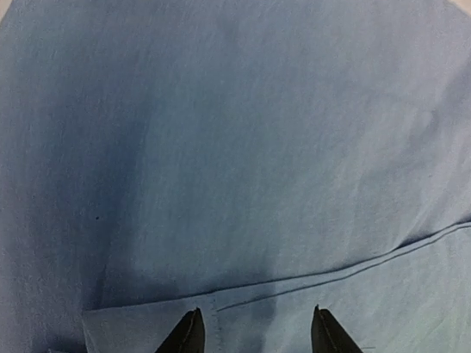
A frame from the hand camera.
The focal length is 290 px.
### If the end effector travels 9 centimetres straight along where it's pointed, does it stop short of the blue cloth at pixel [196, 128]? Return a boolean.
False

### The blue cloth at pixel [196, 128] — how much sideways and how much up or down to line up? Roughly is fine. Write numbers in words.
Left by two centimetres, up by six centimetres

